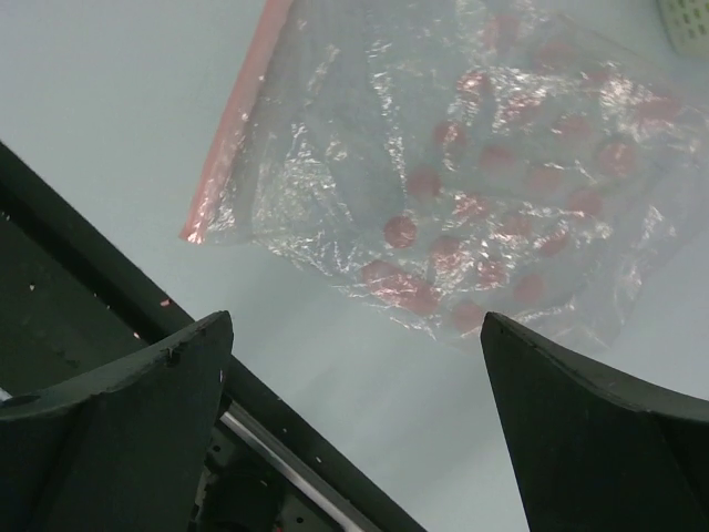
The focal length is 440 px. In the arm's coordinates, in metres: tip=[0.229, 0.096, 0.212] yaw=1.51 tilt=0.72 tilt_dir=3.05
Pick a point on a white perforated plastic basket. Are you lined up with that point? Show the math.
White perforated plastic basket: at (690, 33)
Where the gripper would land if lowered vertically: (351, 247)
Gap right in the picture ≈ 0.242 m
Gap up in the picture ≈ 0.154 m
Picture right, in the arm's axes = (cos(yaw), sin(yaw)) = (cos(1.51), sin(1.51)) = (0.061, 0.998)
Picture up, in the arm's axes = (-sin(yaw), cos(yaw)) = (-0.998, 0.061)
Move = gap right * picture right + gap up * picture up = 0.242 * (0.061, 0.998) + 0.154 * (-0.998, 0.061) = (-0.139, 0.251) m
Goal = tip + move = (0.229, 0.096) + (-0.139, 0.251) = (0.090, 0.347) m
Length of the move = sqrt((-0.139)^2 + 0.251^2) = 0.287 m
Lined up (within 0.02 m)? 0.287 >= 0.02, so no
